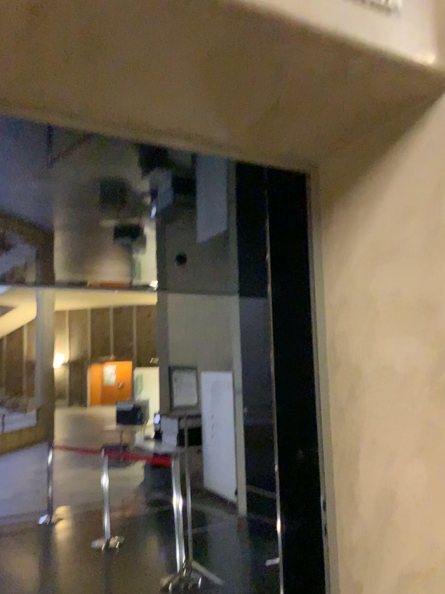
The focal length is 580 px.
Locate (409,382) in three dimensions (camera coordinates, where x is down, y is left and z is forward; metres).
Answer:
(0.33, -0.71, 2.22)

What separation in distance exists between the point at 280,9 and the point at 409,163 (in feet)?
2.73

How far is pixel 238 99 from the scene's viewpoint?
210cm

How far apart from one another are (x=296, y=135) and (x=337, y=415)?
1168mm

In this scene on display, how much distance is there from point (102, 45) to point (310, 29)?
0.64 metres

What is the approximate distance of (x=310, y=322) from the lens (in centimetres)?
251

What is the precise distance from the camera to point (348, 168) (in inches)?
96.6

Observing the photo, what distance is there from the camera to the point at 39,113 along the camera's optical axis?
1.95 meters

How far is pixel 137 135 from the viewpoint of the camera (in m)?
2.16

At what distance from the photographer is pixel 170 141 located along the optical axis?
226 centimetres

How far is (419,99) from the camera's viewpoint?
222cm

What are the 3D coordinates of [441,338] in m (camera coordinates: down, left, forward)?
(0.15, -0.80, 2.13)

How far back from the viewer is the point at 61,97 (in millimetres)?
1920

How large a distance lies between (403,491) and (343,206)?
116cm

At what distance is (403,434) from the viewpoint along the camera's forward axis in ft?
7.28

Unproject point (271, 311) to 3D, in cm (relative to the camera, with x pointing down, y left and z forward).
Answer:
(7, -24, 280)

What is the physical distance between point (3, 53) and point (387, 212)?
1.48 meters

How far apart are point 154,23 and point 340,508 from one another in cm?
194
